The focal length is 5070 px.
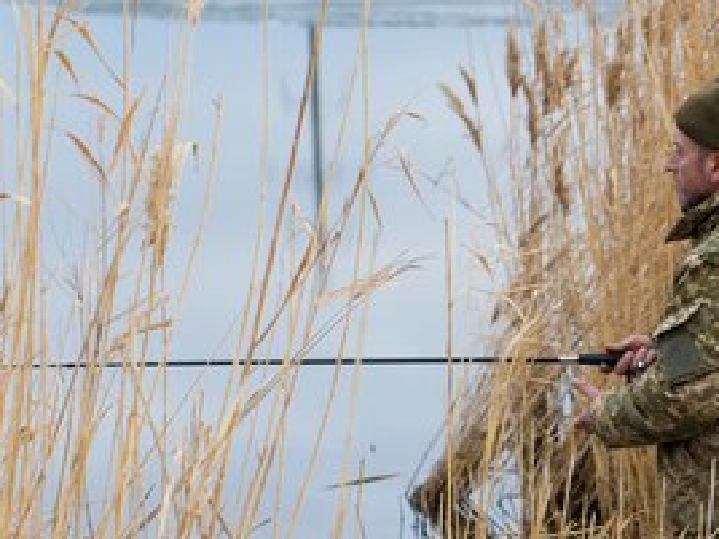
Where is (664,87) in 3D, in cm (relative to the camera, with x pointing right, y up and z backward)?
(59, 36, -987)

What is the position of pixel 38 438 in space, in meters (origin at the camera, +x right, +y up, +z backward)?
(-0.35, -0.18, -5.47)

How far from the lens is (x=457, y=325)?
13.5 metres

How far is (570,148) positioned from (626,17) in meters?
0.55

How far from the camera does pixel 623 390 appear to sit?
25.6 feet

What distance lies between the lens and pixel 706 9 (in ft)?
32.2

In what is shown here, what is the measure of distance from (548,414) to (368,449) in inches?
66.8

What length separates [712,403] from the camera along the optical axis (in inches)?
302

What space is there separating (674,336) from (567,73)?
1368 millimetres

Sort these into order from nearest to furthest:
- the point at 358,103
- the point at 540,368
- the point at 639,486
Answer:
the point at 639,486, the point at 540,368, the point at 358,103

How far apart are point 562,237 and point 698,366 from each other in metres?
3.44

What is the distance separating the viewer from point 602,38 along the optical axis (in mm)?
10578

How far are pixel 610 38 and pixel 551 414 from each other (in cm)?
128

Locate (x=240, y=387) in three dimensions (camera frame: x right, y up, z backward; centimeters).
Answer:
(-12, -12, -513)

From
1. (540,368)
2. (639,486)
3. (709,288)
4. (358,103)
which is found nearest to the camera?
(709,288)

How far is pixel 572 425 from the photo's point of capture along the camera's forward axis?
8.08 m

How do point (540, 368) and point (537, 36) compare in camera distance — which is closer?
point (537, 36)

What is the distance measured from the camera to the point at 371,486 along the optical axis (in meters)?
12.8

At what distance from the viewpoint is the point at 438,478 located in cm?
1228

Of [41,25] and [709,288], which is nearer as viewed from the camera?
[41,25]

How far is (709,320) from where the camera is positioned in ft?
25.0

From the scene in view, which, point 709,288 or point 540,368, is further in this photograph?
point 540,368

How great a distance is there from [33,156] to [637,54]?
597cm
